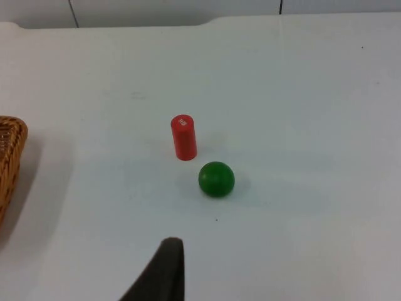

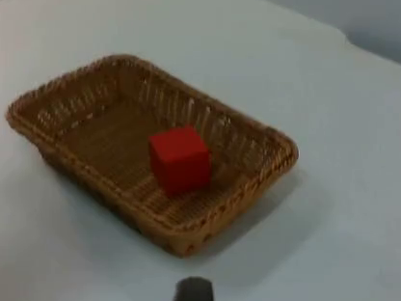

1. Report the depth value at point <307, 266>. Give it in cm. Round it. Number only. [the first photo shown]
40
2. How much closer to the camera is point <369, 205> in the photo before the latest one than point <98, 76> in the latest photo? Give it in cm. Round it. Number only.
28
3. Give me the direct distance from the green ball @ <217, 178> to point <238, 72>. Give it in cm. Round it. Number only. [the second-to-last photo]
25
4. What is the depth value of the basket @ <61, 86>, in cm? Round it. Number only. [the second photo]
69
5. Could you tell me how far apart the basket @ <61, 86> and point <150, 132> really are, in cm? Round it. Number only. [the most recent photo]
12
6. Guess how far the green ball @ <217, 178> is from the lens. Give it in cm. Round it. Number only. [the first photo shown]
44
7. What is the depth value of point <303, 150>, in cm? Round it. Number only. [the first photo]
51
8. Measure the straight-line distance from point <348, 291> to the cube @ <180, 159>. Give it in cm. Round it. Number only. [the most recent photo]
20
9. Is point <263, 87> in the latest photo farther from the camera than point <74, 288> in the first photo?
yes
